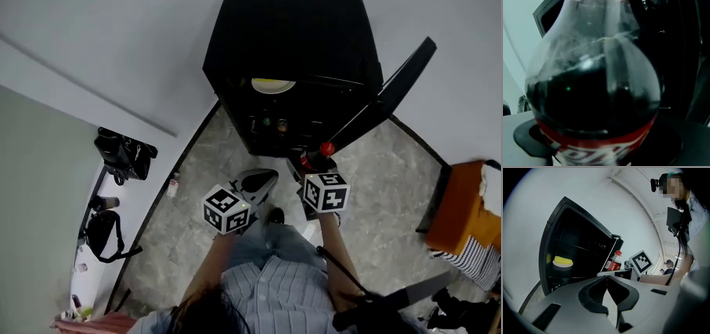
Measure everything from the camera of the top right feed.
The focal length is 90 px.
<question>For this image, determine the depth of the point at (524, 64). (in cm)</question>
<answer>49.0 centimetres.</answer>
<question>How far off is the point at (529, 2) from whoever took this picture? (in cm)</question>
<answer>35.6 centimetres.</answer>
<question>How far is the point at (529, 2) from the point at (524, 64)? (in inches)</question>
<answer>17.3 inches.</answer>
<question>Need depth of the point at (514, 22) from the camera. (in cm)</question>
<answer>35.5 centimetres.</answer>
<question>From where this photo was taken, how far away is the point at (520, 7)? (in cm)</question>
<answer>33.7 centimetres.</answer>
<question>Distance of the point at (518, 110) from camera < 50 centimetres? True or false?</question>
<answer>False.</answer>
